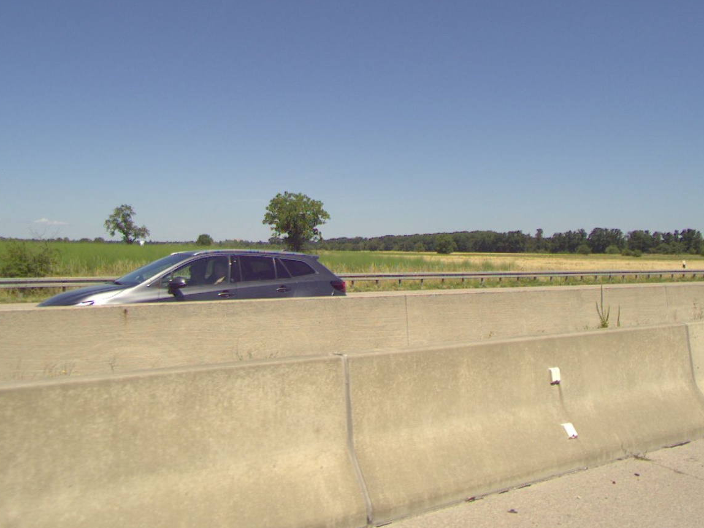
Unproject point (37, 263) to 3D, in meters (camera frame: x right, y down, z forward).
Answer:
(-13.35, -0.01, 24.58)

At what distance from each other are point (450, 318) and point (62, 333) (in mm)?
4105

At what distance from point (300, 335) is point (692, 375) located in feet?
11.1

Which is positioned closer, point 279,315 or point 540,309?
point 279,315

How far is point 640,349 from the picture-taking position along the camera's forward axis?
514 centimetres

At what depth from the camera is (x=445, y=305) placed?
692 cm

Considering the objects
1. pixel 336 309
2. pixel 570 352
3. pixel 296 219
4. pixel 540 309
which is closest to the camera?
pixel 570 352

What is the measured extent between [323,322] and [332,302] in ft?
0.75

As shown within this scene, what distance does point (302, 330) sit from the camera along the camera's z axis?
5858 mm

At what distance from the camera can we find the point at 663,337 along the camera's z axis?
5311 millimetres

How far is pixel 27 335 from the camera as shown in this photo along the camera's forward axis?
14.5 ft

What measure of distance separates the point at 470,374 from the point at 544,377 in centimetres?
72

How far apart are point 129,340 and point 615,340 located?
12.6ft

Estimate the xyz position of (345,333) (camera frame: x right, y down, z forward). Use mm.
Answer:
(-78, 664, 6076)

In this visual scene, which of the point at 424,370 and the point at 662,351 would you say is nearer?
the point at 424,370

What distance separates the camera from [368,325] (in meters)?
6.28

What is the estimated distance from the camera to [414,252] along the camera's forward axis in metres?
51.3

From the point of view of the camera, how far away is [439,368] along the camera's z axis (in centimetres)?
381

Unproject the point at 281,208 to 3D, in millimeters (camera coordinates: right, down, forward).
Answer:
(-8068, -6025, 68096)

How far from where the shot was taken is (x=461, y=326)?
7.04 m

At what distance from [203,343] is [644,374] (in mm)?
3627

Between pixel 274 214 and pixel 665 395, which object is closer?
pixel 665 395

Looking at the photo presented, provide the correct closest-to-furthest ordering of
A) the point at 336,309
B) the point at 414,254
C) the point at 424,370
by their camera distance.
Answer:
the point at 424,370 → the point at 336,309 → the point at 414,254
